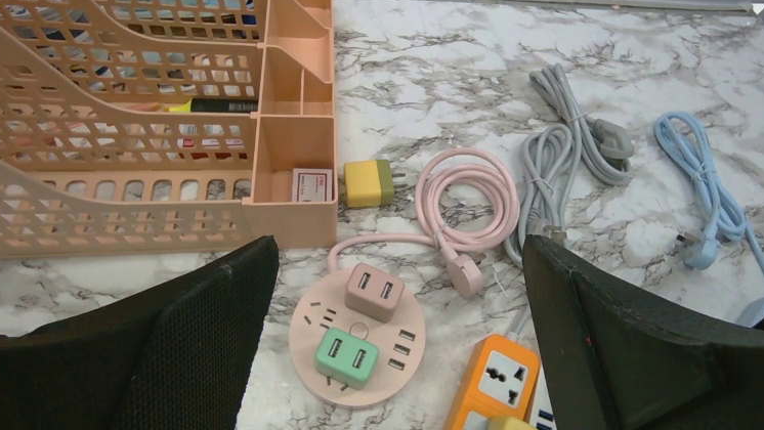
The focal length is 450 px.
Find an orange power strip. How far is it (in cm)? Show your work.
Pixel: (495, 393)
Edges: (463, 378), (528, 404)
Size in pixels = sqrt((528 - 463)**2 + (404 - 378)**2) = 70 px
Real size ~ 5.4 cm
Distance = focal length * real size / size in pixels = 450 * 5.4 / 70 = 34.7 cm
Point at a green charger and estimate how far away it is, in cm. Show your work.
Pixel: (346, 355)
Edges: (318, 346), (372, 370)
Size in pixels = sqrt((372 - 318)**2 + (370 - 346)**2) = 59 px
Real size ~ 4.0 cm
Distance = focal length * real size / size in pixels = 450 * 4.0 / 59 = 30.5 cm
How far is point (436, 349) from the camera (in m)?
0.383
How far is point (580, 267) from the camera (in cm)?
11.0
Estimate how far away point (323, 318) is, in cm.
35.1
